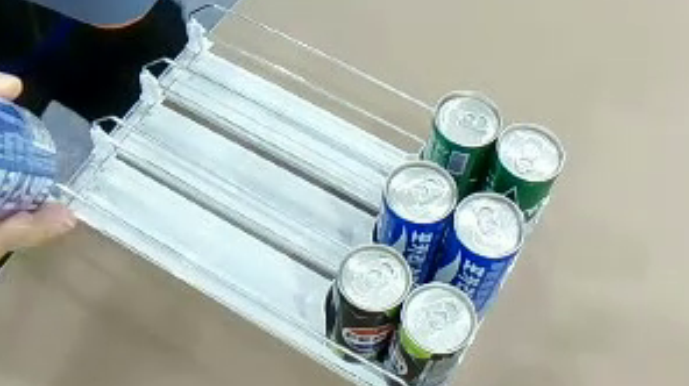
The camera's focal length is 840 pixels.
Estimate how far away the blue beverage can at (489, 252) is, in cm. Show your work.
Real size ≈ 4.9 cm
Edges: (448, 238), (514, 261)
Apparent size = √((514 - 448)² + (261 - 238)²) = 70 px
Distance from the camera = focal length · real size / apparent size = 840 · 4.9 / 70 = 58.8 cm
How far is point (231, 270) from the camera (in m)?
0.705
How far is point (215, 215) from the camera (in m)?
0.731
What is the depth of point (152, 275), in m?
0.708
